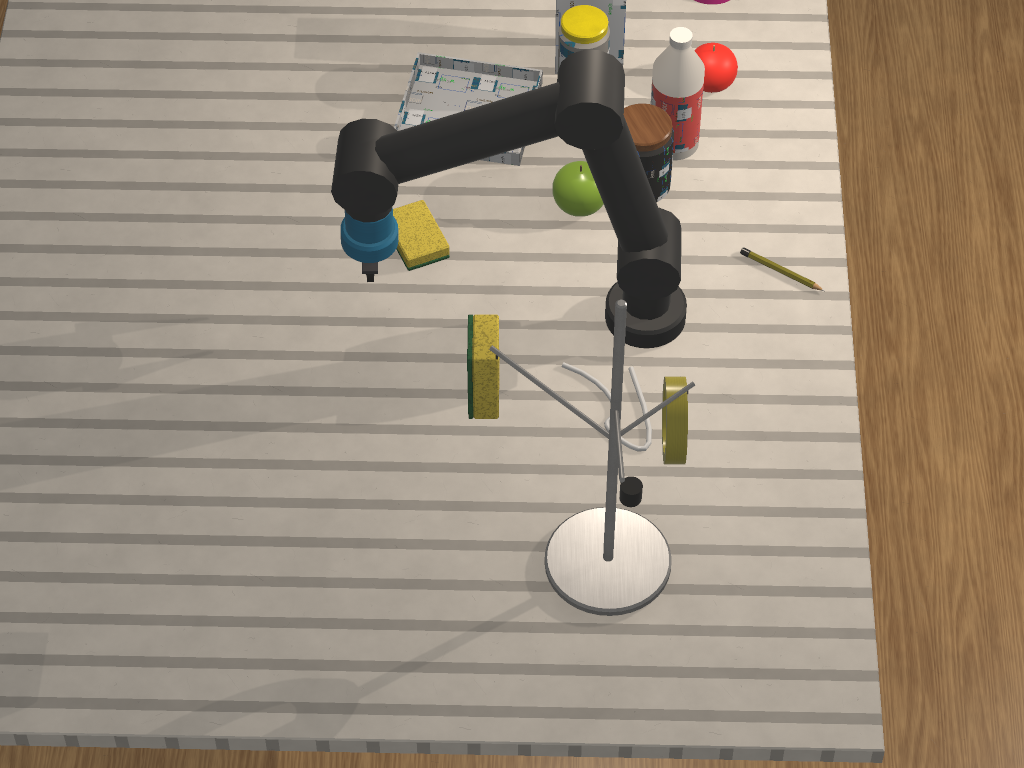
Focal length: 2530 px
Is it the cap at (631, 492) or the pencil at (780, 269) that's closer to the camera? The cap
What is the depth value of pixel (528, 74)? 3.57 meters
What's the distance from my viewpoint to the sponge at (483, 366)? 2.89 meters
From this vantage point, how far off is pixel (902, 217)? 4.32 meters
Please report the distance between the lens and pixel (153, 91). 3.57 meters
Do you think pixel (621, 591) or pixel (176, 15) is closer to the camera? Pixel (621, 591)
